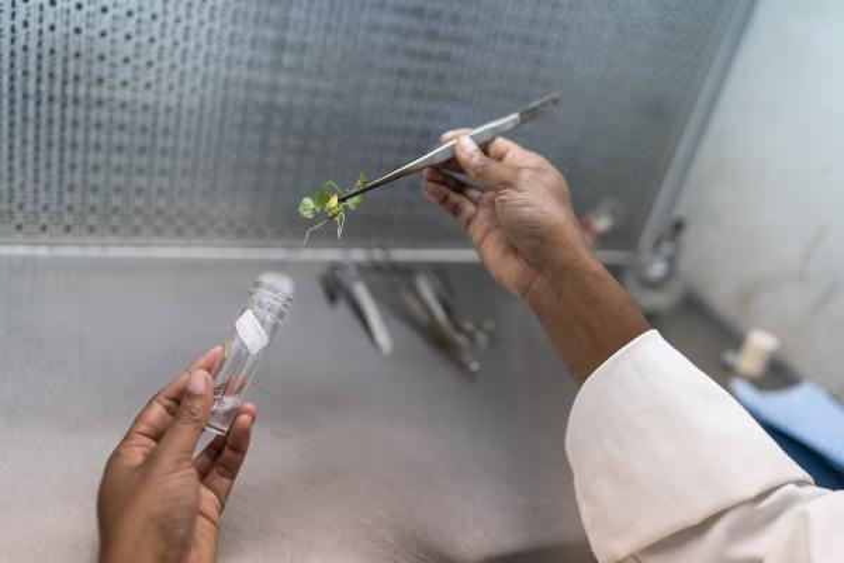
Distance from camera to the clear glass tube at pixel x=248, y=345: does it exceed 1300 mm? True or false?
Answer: False.
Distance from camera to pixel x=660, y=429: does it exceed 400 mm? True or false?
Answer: True.
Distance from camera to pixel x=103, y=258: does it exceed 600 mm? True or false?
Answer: True.
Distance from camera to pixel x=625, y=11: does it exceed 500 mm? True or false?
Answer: True.
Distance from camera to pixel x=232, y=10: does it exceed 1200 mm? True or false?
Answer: False.
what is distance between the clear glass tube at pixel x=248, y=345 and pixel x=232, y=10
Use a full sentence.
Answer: distance from the clear glass tube at pixel x=248, y=345 to pixel x=232, y=10 is roughly 24.2 cm
